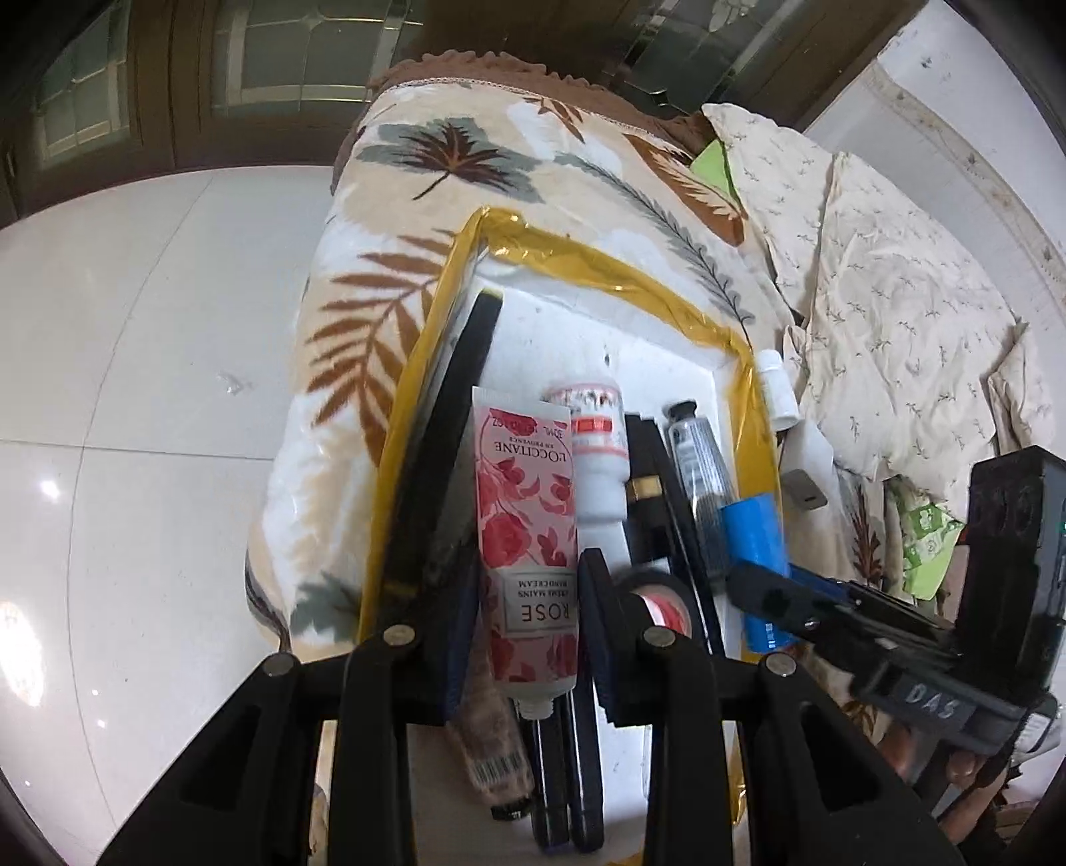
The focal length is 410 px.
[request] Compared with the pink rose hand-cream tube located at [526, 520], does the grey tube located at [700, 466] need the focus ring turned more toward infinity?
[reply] yes
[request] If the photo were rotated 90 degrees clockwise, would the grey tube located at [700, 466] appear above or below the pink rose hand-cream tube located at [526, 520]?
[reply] below
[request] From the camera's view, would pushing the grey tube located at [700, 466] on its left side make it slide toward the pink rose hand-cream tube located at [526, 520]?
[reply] no
